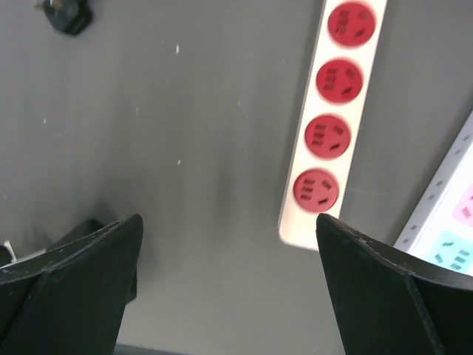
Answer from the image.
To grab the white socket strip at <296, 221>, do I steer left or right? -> Right
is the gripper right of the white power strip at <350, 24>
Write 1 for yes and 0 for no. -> 0
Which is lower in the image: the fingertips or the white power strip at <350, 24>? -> The fingertips
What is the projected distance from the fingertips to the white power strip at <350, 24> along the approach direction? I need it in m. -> 0.159 metres
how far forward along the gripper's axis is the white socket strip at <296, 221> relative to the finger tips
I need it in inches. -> 1.9 inches
